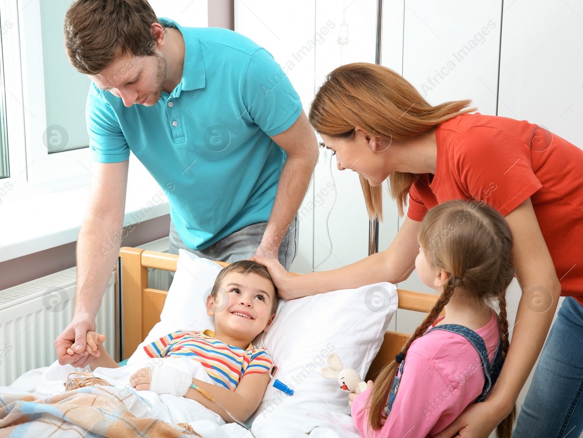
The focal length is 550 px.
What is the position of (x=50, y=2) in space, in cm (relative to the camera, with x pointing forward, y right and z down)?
(203, -89, -80)

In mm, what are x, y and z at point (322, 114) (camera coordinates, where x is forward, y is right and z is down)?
(1118, 64, -213)

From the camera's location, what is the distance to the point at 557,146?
3.21ft

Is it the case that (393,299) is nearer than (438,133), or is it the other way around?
(438,133)

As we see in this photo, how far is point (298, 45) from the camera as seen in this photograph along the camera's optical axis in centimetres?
238

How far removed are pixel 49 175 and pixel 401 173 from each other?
4.67 ft

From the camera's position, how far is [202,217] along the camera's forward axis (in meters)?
1.61

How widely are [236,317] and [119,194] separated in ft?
1.60

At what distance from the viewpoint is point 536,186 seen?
911 mm

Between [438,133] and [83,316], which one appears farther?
[83,316]

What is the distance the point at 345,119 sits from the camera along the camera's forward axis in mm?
1066

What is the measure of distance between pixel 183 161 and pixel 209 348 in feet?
1.66

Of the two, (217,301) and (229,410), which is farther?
(217,301)

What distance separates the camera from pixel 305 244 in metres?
2.46

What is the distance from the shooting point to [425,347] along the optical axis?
0.98 meters

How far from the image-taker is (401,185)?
126 centimetres

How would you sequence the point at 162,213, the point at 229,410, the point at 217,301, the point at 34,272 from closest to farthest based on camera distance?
the point at 229,410 → the point at 217,301 → the point at 34,272 → the point at 162,213

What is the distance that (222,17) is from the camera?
249cm

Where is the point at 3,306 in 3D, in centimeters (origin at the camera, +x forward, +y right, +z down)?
(153, -80, 24)

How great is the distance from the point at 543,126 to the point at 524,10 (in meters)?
0.40

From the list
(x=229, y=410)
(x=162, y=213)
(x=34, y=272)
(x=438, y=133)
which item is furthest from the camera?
(x=162, y=213)

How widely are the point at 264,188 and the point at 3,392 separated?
844 mm

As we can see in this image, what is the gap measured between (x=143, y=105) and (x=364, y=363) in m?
0.88
